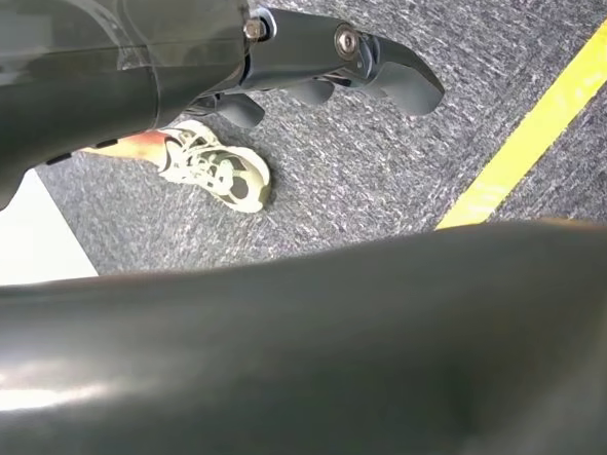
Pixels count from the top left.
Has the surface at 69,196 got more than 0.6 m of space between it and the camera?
yes
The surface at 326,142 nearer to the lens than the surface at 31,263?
yes
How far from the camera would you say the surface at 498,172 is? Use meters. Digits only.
0.573
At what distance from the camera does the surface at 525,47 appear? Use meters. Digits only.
0.546
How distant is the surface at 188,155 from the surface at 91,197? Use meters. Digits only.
0.525
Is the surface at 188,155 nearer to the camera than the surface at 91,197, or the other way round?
surface at 188,155
